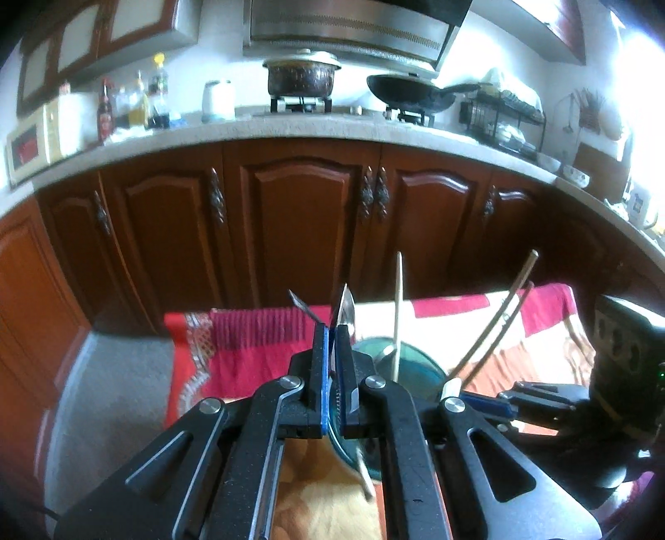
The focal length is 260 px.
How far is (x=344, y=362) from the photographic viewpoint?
0.10 m

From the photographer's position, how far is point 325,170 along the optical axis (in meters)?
0.61

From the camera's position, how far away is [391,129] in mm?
547

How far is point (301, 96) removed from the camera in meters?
0.65

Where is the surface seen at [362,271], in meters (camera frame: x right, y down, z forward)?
(0.110, -0.003, 0.820)

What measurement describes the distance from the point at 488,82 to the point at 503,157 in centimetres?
63.2

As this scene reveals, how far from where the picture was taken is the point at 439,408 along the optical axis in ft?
0.22

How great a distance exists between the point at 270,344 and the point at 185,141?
0.51 meters

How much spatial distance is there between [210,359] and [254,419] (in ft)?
1.02

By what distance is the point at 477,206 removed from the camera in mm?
732

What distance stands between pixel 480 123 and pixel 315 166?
3.324 ft

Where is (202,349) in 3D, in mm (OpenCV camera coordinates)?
(-187, 116, 334)

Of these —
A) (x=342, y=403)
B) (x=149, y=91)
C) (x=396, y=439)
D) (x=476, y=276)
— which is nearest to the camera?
(x=396, y=439)

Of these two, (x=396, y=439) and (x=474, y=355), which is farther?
(x=474, y=355)

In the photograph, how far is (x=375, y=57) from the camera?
82.9cm

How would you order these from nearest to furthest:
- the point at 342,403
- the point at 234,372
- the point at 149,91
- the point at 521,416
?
the point at 342,403 → the point at 521,416 → the point at 234,372 → the point at 149,91

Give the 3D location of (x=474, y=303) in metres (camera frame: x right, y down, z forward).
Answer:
(0.251, 0.053, 0.387)

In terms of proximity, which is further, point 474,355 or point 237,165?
point 237,165

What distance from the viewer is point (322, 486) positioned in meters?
0.20

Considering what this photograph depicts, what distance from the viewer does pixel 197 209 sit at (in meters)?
0.61

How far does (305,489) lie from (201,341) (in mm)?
246

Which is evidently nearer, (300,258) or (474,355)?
(474,355)

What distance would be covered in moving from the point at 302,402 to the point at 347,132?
0.60m
